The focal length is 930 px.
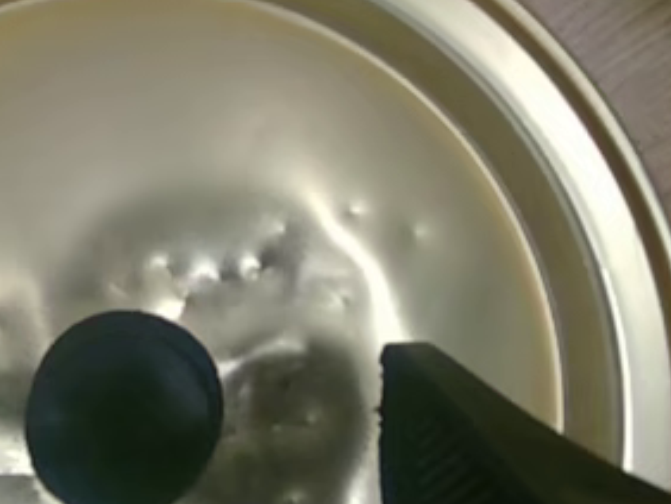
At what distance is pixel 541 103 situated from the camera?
0.496 feet

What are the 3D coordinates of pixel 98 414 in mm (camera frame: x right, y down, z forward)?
(-32, 22, 125)

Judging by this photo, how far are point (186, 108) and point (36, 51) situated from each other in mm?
26

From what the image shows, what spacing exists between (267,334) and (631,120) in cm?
12.5

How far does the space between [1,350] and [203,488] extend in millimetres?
37

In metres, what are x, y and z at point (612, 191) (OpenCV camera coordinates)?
(0.043, -0.010, 0.152)

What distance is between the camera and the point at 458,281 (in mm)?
149

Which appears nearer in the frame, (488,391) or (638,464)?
(488,391)

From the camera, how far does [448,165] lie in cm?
15.1

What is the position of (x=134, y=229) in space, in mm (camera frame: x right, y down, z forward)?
(-31, -4, 140)

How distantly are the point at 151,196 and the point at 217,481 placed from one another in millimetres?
44

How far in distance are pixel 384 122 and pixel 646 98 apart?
4.03 inches

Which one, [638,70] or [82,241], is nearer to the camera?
[82,241]

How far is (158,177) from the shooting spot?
142mm

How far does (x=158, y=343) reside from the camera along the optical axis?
0.127m

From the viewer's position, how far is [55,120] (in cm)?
14.3

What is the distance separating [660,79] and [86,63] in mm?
144

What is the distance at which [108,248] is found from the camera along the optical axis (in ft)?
0.459

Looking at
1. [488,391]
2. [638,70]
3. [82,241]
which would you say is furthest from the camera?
[638,70]

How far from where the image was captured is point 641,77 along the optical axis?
0.227m

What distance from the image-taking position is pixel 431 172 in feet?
0.493

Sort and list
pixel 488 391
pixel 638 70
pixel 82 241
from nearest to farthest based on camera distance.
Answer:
pixel 488 391
pixel 82 241
pixel 638 70
